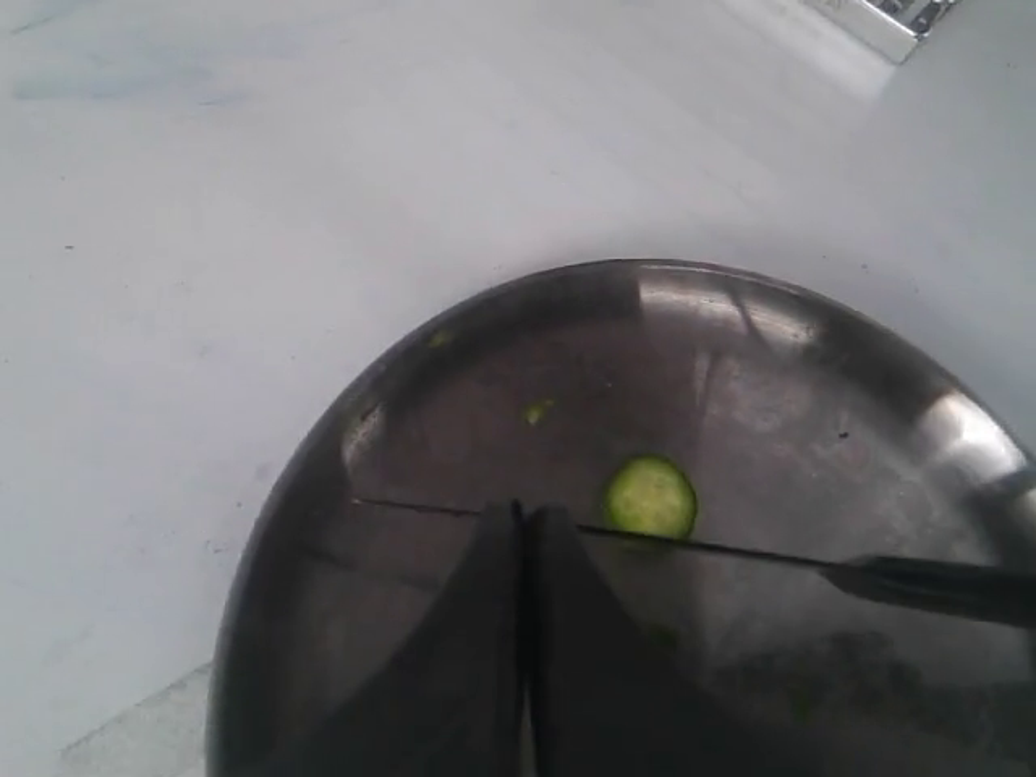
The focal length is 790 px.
Which direction, right or left, would a camera pan that heads toward the steel plate near (826, 444)?
right

Laying a cloth over one half of the frame, right or left, which half leaves the part of the steel plate near (826, 444) covered?
right

